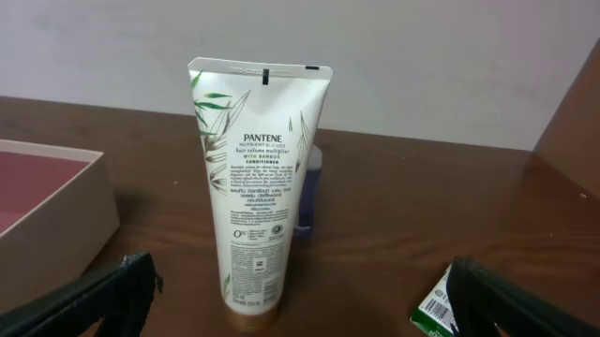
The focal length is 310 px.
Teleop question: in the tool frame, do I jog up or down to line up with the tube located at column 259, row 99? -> up
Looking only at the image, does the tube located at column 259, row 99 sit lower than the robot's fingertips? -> No.
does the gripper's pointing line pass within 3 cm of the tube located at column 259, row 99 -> No.
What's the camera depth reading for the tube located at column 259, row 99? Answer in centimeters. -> 16.4
